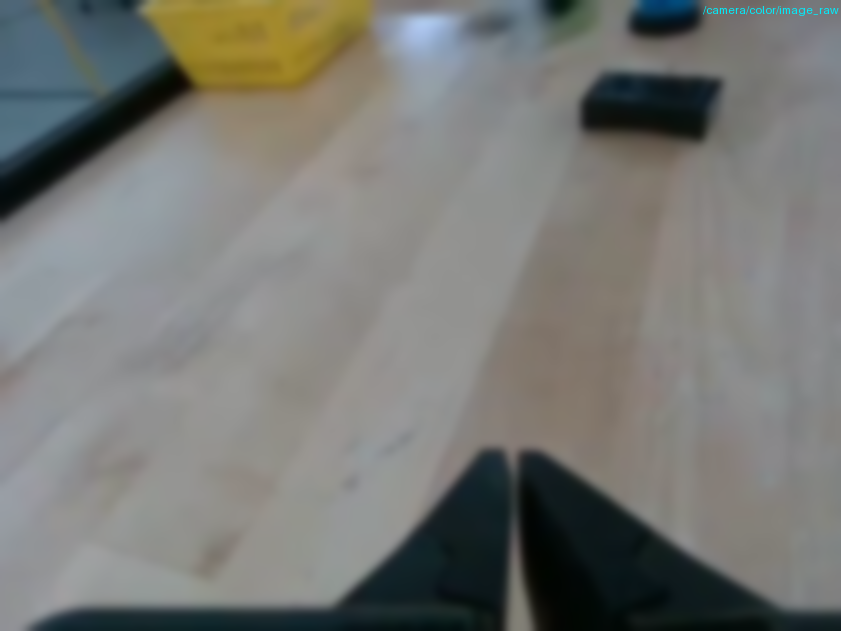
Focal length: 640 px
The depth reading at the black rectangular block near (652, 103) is 301 mm.
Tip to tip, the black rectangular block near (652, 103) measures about 63 mm.
